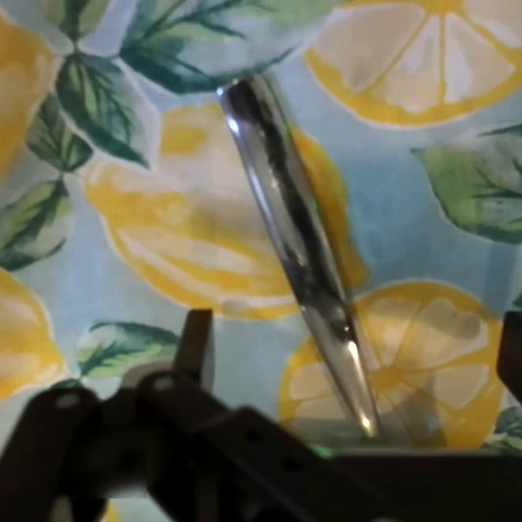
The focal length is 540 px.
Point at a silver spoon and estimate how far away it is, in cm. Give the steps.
Position in the image: (305, 251)
Endpoints: (241, 79), (373, 438)
Size in the image = sqrt((373 - 241)**2 + (438 - 79)**2) = 382 px
Real size ~ 12.6 cm
Depth = focal length * real size / size in the image = 540 * 12.6 / 382 = 17.8 cm
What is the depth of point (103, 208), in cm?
17.0
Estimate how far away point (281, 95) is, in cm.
15.4
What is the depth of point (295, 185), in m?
0.159
